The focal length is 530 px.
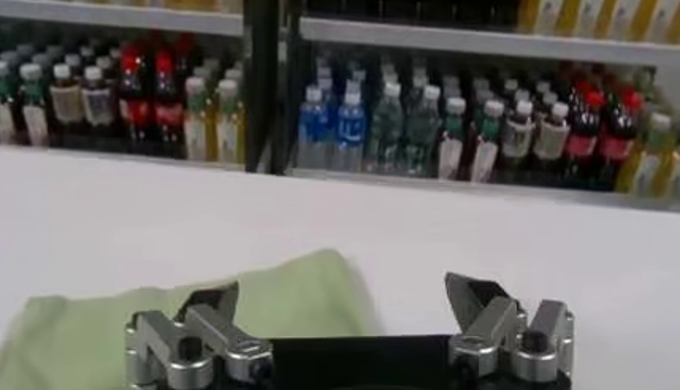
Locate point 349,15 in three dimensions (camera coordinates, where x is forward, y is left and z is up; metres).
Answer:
(1.016, -0.018, 0.352)

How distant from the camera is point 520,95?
1.129m

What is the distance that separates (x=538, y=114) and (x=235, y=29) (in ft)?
2.116

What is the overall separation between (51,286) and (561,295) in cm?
28.3

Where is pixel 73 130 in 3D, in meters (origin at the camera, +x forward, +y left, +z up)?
(1.150, 0.592, 0.143)

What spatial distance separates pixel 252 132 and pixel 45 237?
780 millimetres

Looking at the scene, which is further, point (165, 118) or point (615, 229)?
point (165, 118)

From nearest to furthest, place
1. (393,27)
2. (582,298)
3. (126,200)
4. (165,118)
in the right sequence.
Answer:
1. (582,298)
2. (126,200)
3. (393,27)
4. (165,118)

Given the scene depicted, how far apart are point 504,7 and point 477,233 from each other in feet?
2.650

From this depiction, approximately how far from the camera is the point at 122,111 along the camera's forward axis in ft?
3.666

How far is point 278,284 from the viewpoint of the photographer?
0.961ft

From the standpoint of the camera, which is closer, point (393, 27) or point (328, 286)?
point (328, 286)

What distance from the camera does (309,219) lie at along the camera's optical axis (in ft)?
1.138

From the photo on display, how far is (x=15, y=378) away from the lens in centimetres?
23.2

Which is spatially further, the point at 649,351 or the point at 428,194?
the point at 428,194

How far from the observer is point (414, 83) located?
1.113m

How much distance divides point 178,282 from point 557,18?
3.152 ft

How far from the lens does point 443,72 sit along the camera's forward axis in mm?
1236

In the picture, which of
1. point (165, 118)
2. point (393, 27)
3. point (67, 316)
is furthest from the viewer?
point (165, 118)

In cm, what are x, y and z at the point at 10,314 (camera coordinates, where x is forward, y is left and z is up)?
(26.2, 16.6, -6.0)

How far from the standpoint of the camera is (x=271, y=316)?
10.75 inches

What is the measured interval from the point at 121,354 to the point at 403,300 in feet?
0.477

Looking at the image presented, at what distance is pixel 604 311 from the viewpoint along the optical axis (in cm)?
29.5
